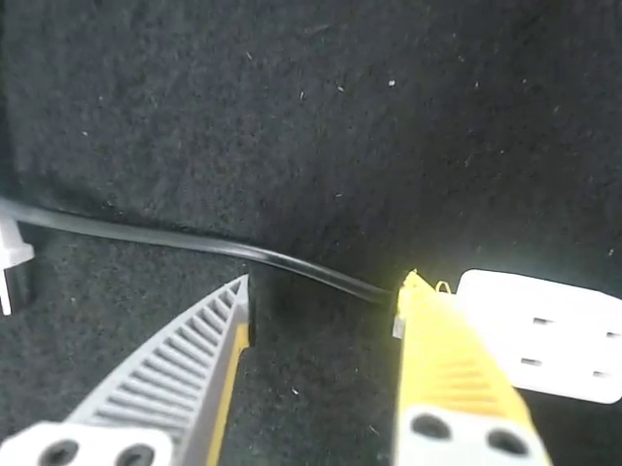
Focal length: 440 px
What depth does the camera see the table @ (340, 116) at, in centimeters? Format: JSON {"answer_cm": 13}
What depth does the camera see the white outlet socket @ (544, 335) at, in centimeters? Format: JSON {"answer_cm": 12}
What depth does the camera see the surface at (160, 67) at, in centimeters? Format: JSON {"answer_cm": 13}
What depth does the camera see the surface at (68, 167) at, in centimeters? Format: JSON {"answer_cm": 13}
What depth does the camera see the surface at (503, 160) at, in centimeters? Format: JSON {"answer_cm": 13}
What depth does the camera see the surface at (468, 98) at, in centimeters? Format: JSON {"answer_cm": 13}
